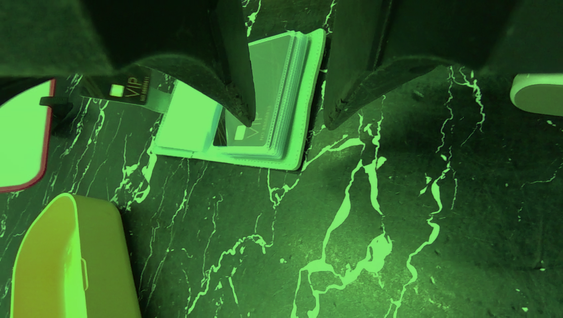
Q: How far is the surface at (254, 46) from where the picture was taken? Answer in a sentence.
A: The depth is 22.4 centimeters.
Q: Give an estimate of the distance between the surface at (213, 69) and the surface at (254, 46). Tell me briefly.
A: Around 16.3 centimeters.
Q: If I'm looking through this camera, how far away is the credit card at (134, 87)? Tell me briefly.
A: 25.7 centimeters from the camera.
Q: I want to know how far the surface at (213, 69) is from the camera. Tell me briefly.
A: Estimated at 7.4 centimeters.
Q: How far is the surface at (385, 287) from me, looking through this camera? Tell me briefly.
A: Approximately 14.2 centimeters.
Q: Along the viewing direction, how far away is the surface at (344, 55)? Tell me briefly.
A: 9.7 centimeters.
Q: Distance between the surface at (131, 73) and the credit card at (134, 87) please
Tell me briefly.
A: approx 1.2 centimeters
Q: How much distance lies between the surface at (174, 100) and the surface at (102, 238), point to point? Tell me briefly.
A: approx 13.4 centimeters
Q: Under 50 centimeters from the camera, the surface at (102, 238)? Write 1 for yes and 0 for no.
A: 1
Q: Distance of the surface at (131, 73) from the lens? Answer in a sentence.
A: Its depth is about 25.7 centimeters.
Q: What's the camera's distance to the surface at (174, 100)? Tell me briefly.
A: 27.0 centimeters or so.
